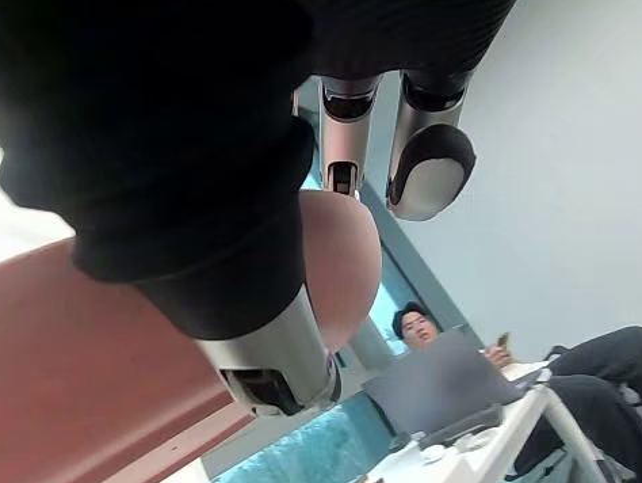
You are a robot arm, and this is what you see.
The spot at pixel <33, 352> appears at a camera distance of 0.078 metres.
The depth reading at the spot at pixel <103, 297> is 0.079 metres.
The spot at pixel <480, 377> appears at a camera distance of 0.942 metres.
